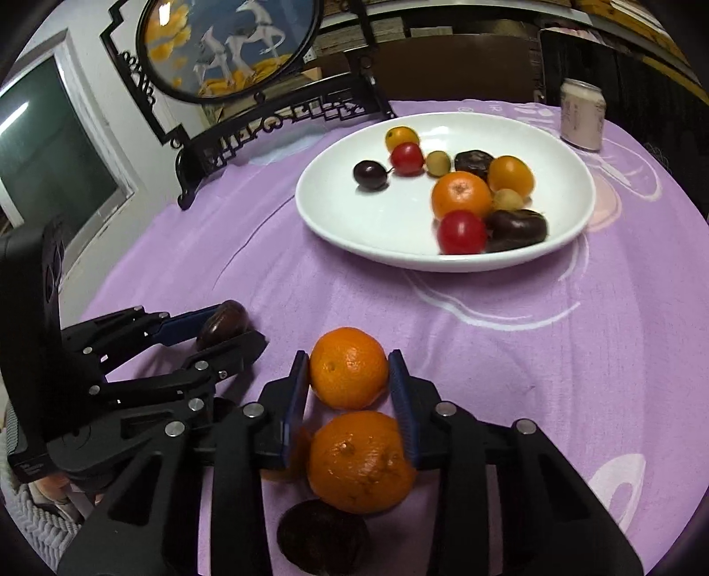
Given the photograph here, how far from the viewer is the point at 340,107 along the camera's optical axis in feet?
1.234

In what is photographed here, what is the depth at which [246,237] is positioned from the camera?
0.837 ft

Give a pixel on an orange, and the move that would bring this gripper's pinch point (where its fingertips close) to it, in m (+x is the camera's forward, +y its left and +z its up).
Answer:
(349,367), offset (-0.019, 0.002, 0.004)

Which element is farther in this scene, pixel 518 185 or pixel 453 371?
pixel 518 185

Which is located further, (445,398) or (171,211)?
(171,211)

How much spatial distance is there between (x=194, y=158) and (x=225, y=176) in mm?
86

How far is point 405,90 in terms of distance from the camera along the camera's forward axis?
0.835 metres

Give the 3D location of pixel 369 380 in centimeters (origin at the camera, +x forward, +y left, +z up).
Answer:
(11.0, -0.8, -3.8)

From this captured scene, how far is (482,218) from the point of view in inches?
5.73

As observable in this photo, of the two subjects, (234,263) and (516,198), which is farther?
(234,263)

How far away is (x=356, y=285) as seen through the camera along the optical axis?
17.8 cm

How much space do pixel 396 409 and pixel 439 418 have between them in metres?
0.029

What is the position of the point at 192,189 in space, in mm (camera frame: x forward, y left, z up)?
(412, 289, 182)

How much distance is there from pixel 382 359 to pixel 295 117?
1.401 ft

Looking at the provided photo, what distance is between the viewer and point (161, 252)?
31.8cm

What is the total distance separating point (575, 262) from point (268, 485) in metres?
0.229

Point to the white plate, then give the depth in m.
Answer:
(337, 213), 0.221 m

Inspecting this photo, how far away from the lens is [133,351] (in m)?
0.132

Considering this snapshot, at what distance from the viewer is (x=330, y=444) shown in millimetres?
91
